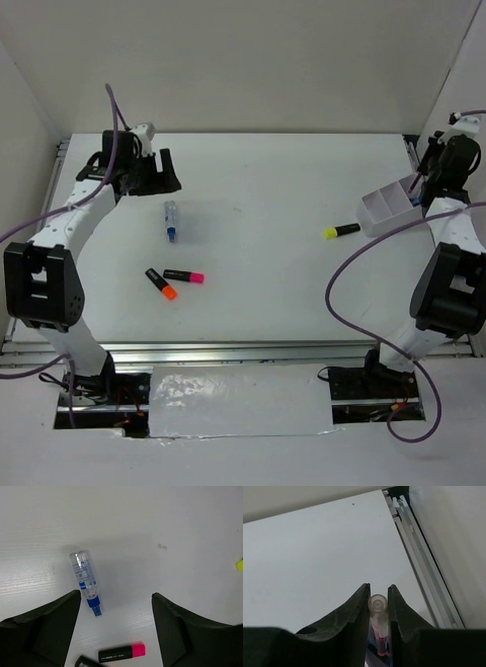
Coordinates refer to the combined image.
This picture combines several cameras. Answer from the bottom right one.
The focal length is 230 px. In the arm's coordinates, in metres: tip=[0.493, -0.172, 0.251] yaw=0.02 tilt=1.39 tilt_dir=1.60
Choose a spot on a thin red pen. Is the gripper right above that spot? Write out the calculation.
Thin red pen: pixel (379, 608)
Spot straight below the gripper: (390, 646)
Error right in the picture ≈ 0.003 m
Error up in the picture ≈ -0.020 m (measured in the arm's xy plane; from this camera angle, the point appears above the landing spot)
Picture right, in the arm's axes = (cos(yaw), sin(yaw)) = (cos(0.02), sin(0.02)) = (1.000, 0.020)
Picture up, in the arm's axes = (-sin(yaw), cos(yaw)) = (-0.020, 1.000)
Move = error right * picture right + error up * picture up = 0.003 * (1.000, 0.020) + (-0.020) * (-0.020, 1.000) = (0.003, -0.020) m
Goal = tip + move = (0.493, -0.172) + (0.003, -0.020) = (0.496, -0.192) m
Distance to move = sqrt(0.003^2 + (-0.020)^2) = 0.02022 m
Lined up (within 0.02 m)? 0.02022 >= 0.02, so no
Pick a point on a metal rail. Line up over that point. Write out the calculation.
Metal rail: pixel (426, 562)
Spot straight below the gripper: (390, 646)
Error right in the picture ≈ 0.071 m
Error up in the picture ≈ 0.168 m
Picture right, in the arm's axes = (cos(yaw), sin(yaw)) = (cos(0.02), sin(0.02)) = (1.000, 0.020)
Picture up, in the arm's axes = (-sin(yaw), cos(yaw)) = (-0.020, 1.000)
Move = error right * picture right + error up * picture up = 0.071 * (1.000, 0.020) + 0.168 * (-0.020, 1.000) = (0.068, 0.169) m
Goal = tip + move = (0.493, -0.172) + (0.068, 0.169) = (0.561, -0.003) m
Distance to move = sqrt(0.068^2 + 0.169^2) = 0.182 m
Already lined up (within 0.02 m)? 0.182 >= 0.02, so no
